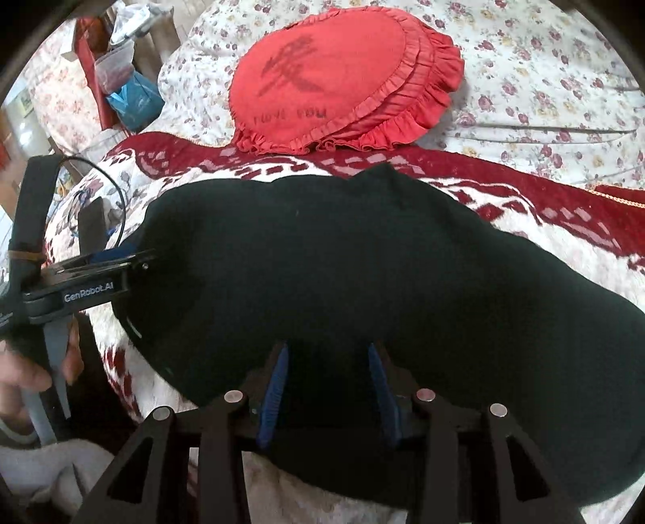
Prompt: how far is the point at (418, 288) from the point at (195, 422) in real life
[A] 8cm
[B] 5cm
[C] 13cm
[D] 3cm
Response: [C]

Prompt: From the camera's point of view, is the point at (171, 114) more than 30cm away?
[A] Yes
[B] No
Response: [A]

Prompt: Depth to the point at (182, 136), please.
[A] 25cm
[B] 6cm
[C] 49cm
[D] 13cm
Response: [C]

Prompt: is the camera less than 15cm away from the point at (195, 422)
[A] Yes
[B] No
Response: [A]

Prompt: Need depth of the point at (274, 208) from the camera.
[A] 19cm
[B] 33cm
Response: [A]

